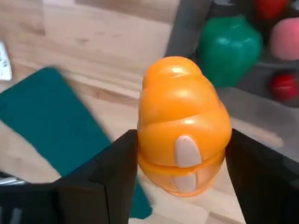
Q1. how big is the orange toy vegetable at x=183, y=124 lengthwise
A1. around 6.0 cm

Q2. need width of the orange toy vegetable at x=183, y=124
A2. around 3.9 cm

